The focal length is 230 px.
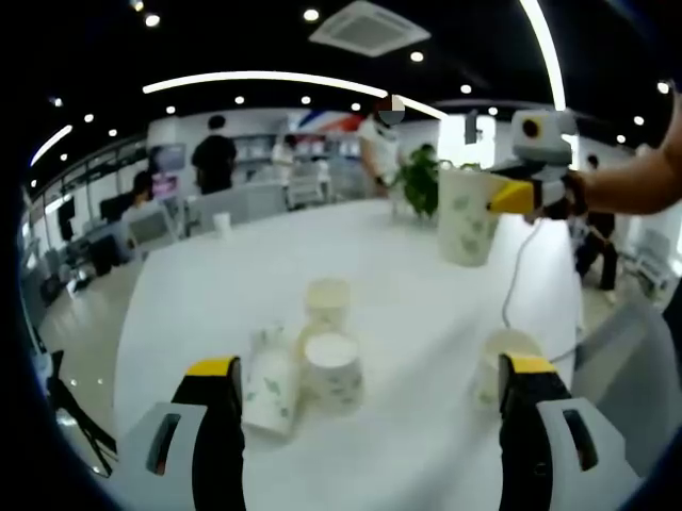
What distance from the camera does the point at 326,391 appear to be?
199mm

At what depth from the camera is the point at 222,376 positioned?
77mm

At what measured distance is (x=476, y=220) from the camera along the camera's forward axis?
16.1cm

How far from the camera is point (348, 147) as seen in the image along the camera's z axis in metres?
5.357

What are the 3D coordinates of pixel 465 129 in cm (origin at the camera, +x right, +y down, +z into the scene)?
(106.8, -140.5, 194.7)

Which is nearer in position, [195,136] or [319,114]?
[195,136]

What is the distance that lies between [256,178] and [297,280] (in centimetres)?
473.8

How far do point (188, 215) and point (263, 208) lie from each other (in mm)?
1630

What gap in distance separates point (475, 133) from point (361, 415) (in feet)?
7.562

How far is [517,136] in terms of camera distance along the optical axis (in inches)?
7.53

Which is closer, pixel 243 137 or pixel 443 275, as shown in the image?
pixel 443 275

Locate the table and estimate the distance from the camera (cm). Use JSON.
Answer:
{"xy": [426, 308], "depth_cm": 39.8}

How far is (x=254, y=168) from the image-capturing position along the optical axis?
4.176 m

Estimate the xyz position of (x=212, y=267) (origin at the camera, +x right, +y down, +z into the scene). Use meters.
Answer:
(-0.422, 0.017, 0.530)

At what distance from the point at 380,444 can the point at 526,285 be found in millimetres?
494

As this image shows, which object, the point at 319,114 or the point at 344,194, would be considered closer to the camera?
the point at 344,194

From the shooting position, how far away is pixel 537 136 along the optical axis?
0.550ft

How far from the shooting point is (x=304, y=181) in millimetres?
2806
